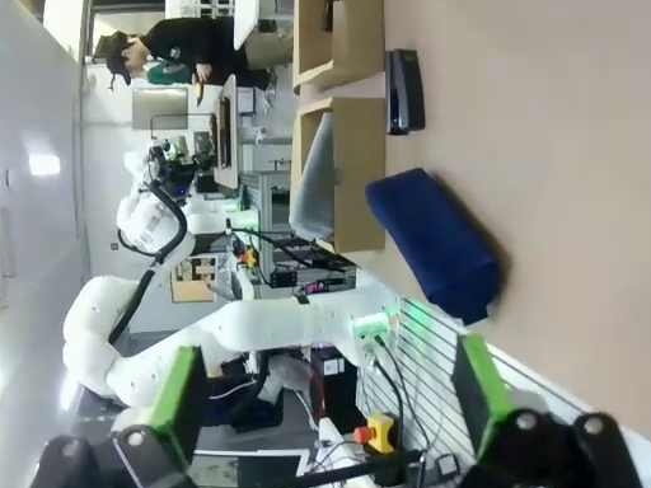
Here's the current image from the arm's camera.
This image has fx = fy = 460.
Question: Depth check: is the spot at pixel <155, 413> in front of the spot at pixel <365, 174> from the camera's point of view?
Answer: yes

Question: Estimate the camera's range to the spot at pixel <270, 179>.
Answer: The image puts the spot at pixel <270, 179> at a depth of 2.540 meters.

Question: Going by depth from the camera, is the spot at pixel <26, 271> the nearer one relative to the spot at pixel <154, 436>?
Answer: no

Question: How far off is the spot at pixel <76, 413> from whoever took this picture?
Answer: The spot at pixel <76, 413> has a depth from the camera of 3.915 meters.

